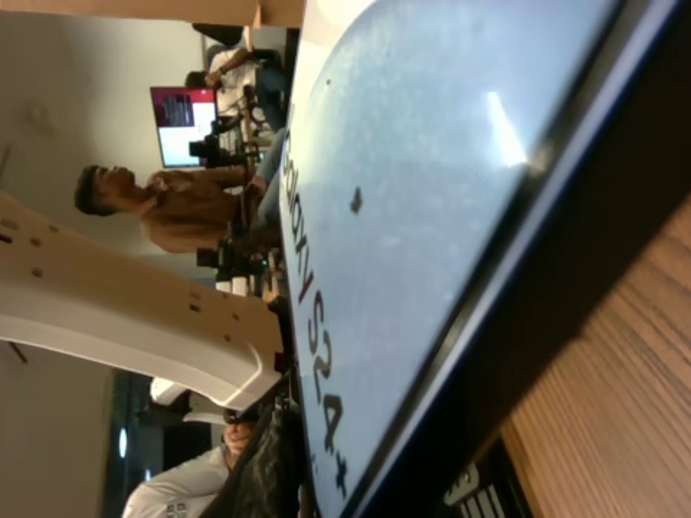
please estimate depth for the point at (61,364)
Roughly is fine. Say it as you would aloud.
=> Three hundred fifty-one centimetres
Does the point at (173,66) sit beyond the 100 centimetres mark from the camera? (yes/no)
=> Yes
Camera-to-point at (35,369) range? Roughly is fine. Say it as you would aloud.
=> Three hundred forty-two centimetres
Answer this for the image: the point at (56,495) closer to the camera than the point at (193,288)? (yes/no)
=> No
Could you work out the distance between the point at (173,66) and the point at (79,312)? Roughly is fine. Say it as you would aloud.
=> Three hundred fifty centimetres
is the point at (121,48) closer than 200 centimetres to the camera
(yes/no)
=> No
